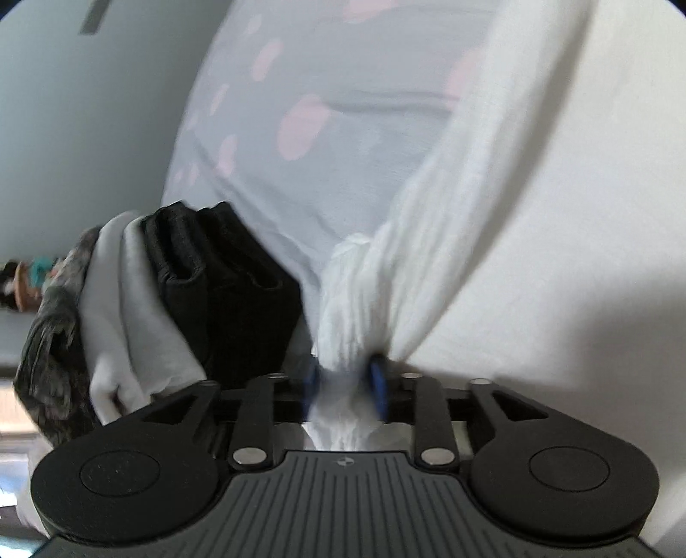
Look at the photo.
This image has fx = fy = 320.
range to pixel x=143, y=222: 24 centimetres
direct distance the black folded garment @ x=223, y=283–the white crinkled cloth @ x=492, y=223: 18 centimetres
the black folded garment @ x=223, y=283 vs pixel x=467, y=37 closest: Pixel x=467, y=37
